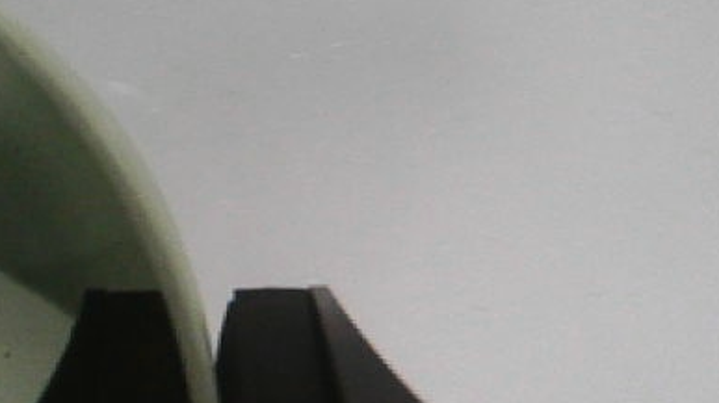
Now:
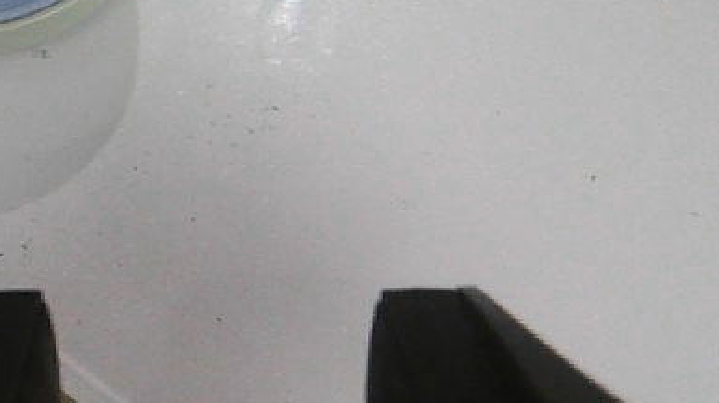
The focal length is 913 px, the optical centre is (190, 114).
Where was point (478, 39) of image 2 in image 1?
out of view
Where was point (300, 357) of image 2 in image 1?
out of view
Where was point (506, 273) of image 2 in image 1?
out of view
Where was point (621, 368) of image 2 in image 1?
out of view
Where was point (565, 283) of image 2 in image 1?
out of view
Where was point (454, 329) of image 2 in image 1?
on the gripper
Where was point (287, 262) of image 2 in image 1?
out of view
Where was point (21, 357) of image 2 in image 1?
on the gripper
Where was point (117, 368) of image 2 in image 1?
out of view
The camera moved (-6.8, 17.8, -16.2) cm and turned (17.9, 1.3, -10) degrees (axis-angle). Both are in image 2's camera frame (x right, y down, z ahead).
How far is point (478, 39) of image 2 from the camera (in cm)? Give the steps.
Same point in image 1: out of view, so can't triangulate
Depth by eye: about 35.7 cm
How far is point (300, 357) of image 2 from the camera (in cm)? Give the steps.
Same point in image 1: out of view, so can't triangulate
Depth by eye: about 31.4 cm
